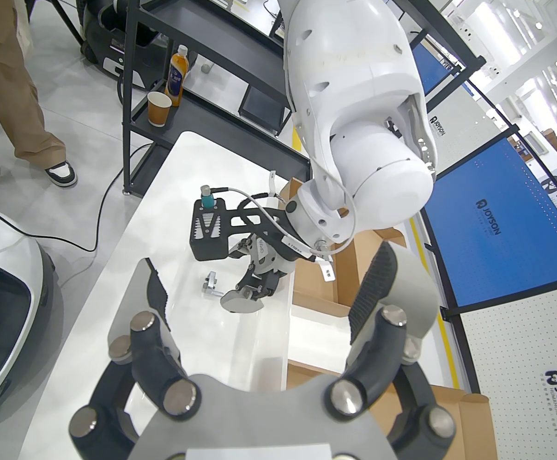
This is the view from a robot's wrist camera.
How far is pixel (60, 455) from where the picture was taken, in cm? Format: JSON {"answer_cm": 22.3}
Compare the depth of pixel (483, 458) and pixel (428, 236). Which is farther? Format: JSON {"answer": "pixel (428, 236)"}
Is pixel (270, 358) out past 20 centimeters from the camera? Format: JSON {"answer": true}
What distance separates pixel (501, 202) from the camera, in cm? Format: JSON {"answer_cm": 150.9}
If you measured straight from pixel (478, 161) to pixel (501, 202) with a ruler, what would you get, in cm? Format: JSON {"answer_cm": 40.6}
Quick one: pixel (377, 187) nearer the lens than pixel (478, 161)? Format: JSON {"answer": true}
